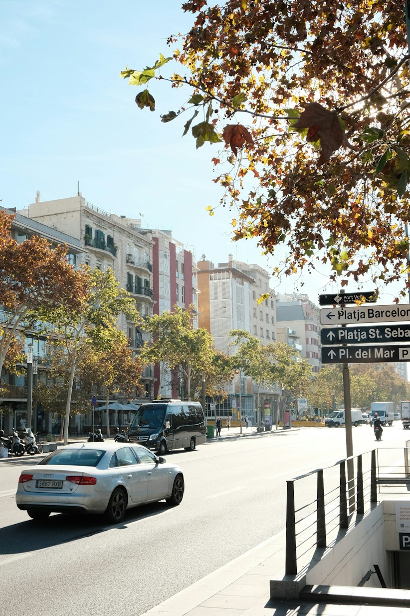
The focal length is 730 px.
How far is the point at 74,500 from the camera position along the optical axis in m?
11.3

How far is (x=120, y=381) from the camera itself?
50071 millimetres

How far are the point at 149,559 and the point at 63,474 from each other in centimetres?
294

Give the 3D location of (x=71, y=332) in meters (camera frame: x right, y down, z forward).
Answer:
(-6.72, 1.23, 36.98)

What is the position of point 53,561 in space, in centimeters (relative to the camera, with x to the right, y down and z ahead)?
(-185, 309, 892)

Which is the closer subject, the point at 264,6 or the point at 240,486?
the point at 264,6

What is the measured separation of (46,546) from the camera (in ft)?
32.6

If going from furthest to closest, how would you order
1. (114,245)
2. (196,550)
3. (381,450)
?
(114,245), (381,450), (196,550)

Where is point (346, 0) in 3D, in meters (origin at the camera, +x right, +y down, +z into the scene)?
(1.67, -3.63, 8.69)

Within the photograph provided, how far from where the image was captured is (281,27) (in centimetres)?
743

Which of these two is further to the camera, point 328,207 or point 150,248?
point 150,248

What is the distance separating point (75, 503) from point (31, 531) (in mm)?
756

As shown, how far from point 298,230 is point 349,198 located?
5.41ft

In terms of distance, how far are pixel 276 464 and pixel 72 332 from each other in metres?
16.5

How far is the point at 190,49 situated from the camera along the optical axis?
808cm

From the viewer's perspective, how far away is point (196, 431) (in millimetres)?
36492

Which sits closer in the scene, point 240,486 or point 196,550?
point 196,550

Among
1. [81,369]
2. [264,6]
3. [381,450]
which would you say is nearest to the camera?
[264,6]

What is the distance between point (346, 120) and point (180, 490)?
8853mm

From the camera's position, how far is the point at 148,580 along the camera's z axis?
25.9 feet

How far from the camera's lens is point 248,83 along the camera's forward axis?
381 inches

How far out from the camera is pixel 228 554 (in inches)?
369

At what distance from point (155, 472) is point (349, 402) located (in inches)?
211
